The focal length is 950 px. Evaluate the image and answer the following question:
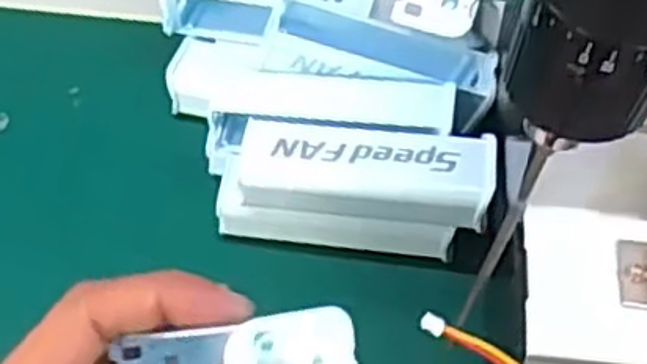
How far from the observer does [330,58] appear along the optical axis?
1.361 ft

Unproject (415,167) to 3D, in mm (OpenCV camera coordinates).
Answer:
(36, -6, 378)

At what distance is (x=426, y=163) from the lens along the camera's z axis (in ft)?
1.240

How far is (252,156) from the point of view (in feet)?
1.262

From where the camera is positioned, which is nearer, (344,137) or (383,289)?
(344,137)

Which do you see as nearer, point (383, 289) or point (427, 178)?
point (427, 178)

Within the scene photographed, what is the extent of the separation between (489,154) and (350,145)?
0.054 meters

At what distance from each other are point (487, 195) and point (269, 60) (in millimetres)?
114

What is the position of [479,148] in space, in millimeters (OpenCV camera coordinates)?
(61, -13, 379)

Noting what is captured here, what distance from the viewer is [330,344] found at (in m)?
0.253

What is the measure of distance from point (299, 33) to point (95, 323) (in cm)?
18.4

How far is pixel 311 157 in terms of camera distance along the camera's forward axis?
383 mm

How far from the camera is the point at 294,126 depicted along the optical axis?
390mm

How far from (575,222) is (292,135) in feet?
0.394

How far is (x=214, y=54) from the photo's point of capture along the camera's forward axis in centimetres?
45.8

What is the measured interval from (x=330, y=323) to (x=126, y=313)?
6.6cm

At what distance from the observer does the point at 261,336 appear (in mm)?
242

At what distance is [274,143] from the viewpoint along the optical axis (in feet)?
1.267

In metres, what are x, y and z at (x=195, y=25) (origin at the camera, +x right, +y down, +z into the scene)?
(-0.064, -0.077, 0.472)

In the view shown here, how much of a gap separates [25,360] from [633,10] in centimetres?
19.0
